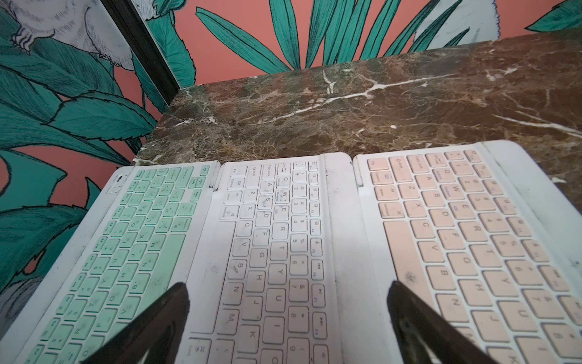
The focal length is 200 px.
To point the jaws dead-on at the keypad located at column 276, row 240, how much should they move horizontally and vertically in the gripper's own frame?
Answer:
Go 9 millimetres to the left and 37 millimetres down.
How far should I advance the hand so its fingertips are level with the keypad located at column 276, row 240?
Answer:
73 millimetres in the pointing direction.
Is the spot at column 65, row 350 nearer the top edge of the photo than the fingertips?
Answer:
No.
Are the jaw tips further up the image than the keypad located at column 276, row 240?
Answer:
No.
